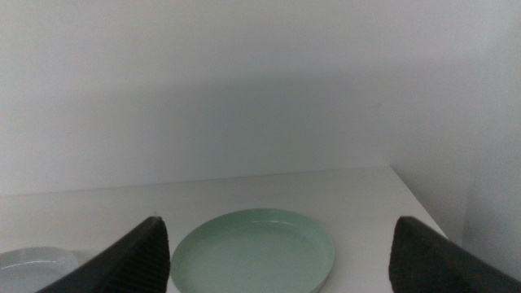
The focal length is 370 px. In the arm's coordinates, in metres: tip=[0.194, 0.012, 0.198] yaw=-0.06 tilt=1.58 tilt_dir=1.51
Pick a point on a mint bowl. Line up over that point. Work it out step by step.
Mint bowl: pixel (253, 251)
Spot straight below the gripper: below the image
Gap right in the image ≈ -0.027 m
Gap up in the image ≈ 0.283 m
Image right, in the arm's axes = (cos(yaw), sin(yaw)) = (cos(-0.06), sin(-0.06)) = (0.998, -0.060)
Image up, in the arm's axes = (-sin(yaw), cos(yaw)) = (0.060, 0.998)
Move = gap right · image right + gap up · image up = -0.027 · (0.998, -0.060) + 0.283 · (0.060, 0.998) = (-0.010, 0.284) m
New position = tip + move = (0.194, 0.012) + (-0.010, 0.284) = (0.184, 0.296) m
Distance to move = √((-0.010)² + 0.284²) = 0.284 m
Lined up before moving (within 0.02 m)? 0.284 ≥ 0.02, so no
